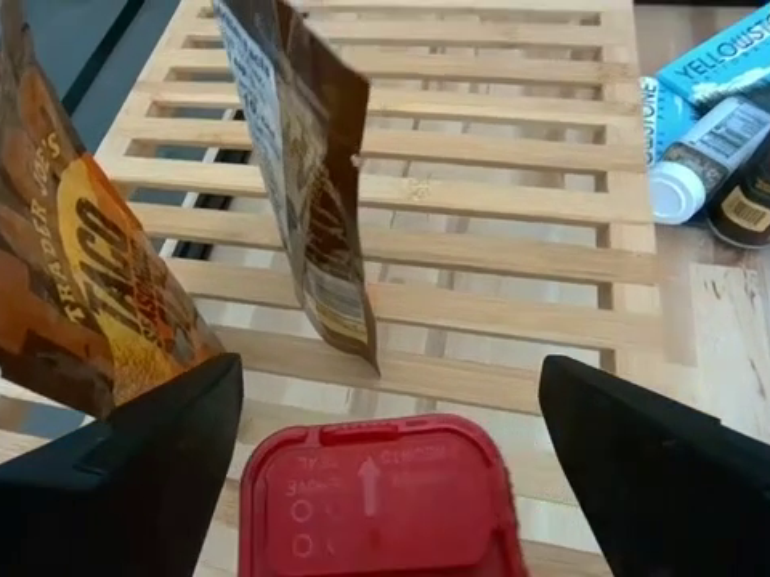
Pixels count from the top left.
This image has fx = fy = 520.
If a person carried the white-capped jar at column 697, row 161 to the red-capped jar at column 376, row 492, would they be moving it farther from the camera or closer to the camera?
closer
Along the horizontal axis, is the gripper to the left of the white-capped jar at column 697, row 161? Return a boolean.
true
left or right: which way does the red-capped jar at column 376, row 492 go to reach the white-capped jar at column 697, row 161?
right
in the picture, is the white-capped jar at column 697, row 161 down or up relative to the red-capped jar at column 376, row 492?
up
